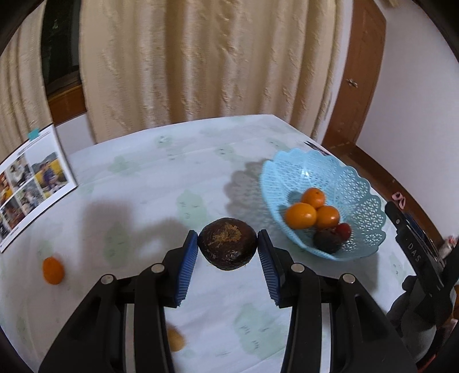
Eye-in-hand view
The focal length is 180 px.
I'm wondering whether the dark brown avocado located at column 227, row 241 is less wide than 2 cm.
A: Yes
B: No
B: No
Looking at this photo, is the small red fruit located at column 343, row 229 or the light blue plastic lattice basket farther from where the picture was taken?
A: the light blue plastic lattice basket
B: the small red fruit
A: the light blue plastic lattice basket
Depth reading at the dark brown avocado located at column 227, row 241?
A: 21.5 cm
B: 10.9 cm
B: 10.9 cm
